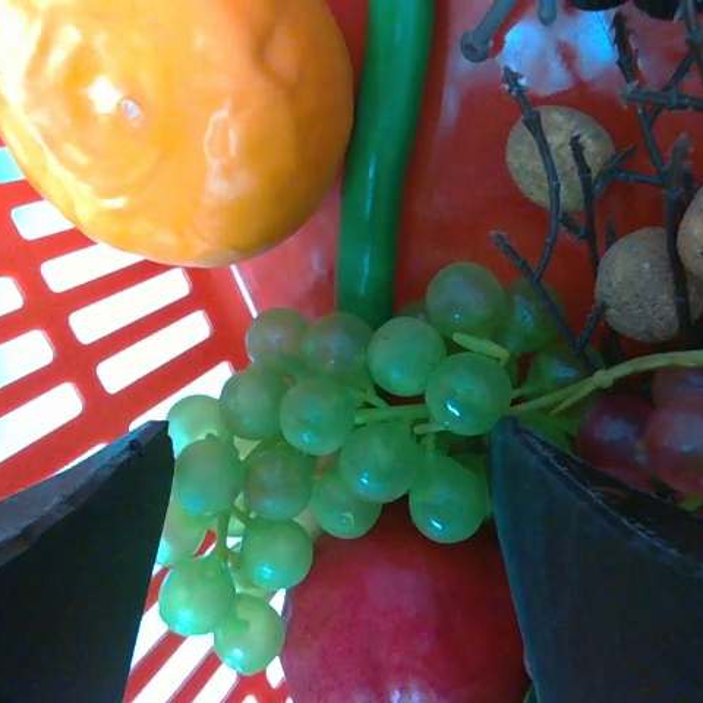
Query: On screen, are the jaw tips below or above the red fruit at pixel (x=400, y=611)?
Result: In the image, the jaw tips are above the red fruit at pixel (x=400, y=611).
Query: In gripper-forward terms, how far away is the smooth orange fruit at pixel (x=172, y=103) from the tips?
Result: About 3.2 cm.
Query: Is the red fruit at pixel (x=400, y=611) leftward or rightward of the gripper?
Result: Confirmed: right.
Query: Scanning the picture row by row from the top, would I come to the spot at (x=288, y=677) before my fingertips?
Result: Nope.
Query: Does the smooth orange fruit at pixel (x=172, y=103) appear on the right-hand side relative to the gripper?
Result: nope
